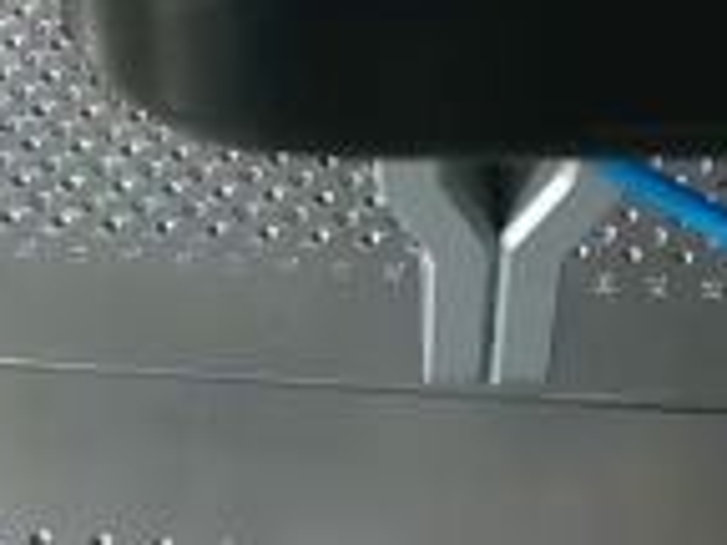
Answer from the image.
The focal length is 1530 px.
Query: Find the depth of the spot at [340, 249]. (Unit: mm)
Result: approx. 584 millimetres
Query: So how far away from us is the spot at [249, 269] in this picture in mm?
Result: approx. 576 millimetres
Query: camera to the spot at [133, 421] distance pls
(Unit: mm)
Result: approx. 531 millimetres
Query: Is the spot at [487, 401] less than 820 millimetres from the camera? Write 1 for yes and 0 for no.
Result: 1
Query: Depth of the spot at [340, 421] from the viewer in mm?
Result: approx. 532 millimetres
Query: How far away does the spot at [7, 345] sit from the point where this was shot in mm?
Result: approx. 552 millimetres
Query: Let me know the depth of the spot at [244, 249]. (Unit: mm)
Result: approx. 583 millimetres
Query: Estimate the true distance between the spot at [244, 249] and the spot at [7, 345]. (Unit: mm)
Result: approx. 95 millimetres
